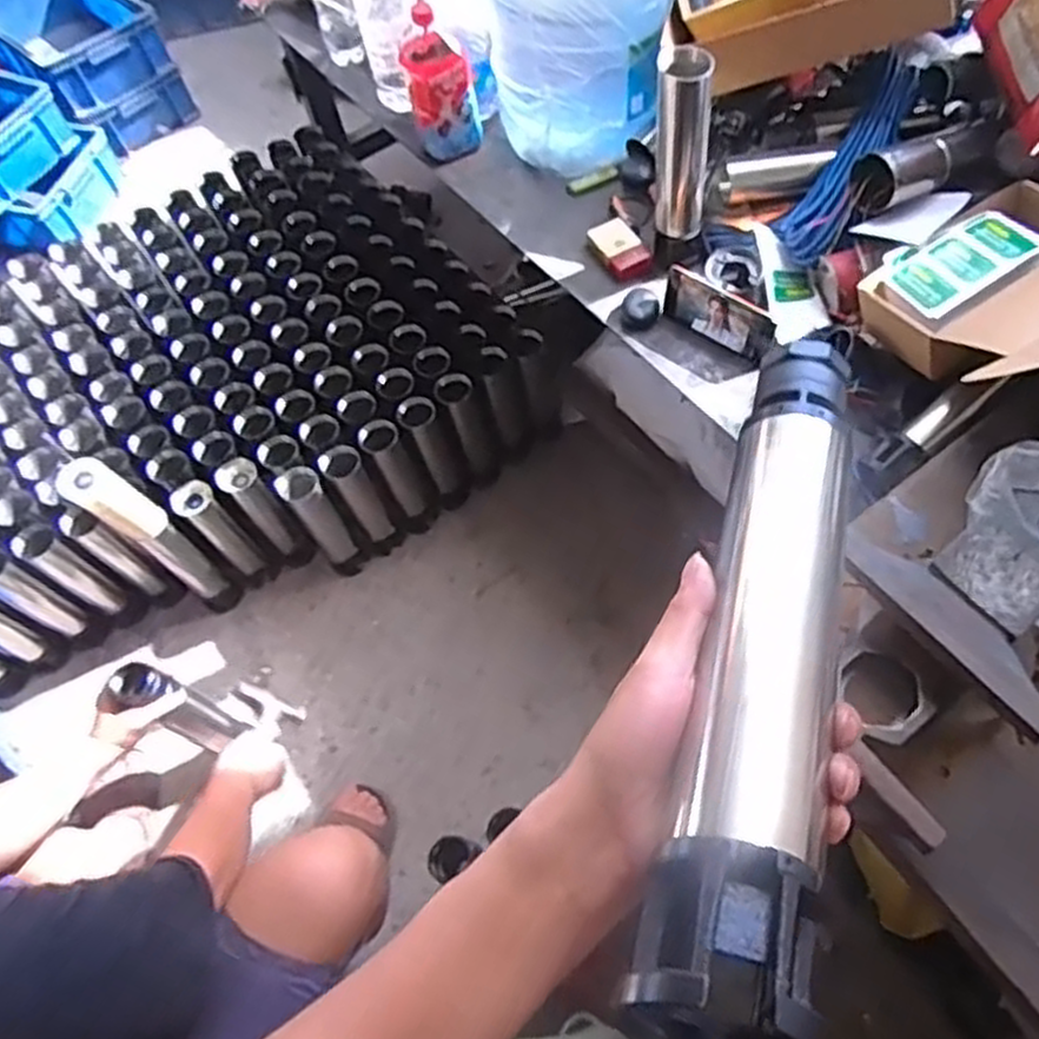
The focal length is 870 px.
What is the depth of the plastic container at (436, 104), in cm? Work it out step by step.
Edge pixels: (425, 29), (456, 160)
Real size ≈ 20.0 cm
Size in the image = √((456 - 425)² + (160 - 29)²) = 135 px
Distance from the camera = focal length × real size / size in the image = 870 × 20.0 / 135 = 128.9 cm
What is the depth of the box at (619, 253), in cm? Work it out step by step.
Edge pixels: (599, 224), (641, 276)
Real size ≈ 9.4 cm
Size in the image = √((641 - 599)² + (276 - 224)²) = 67 px
Distance from the camera = focal length × real size / size in the image = 870 × 9.4 / 67 = 122.1 cm
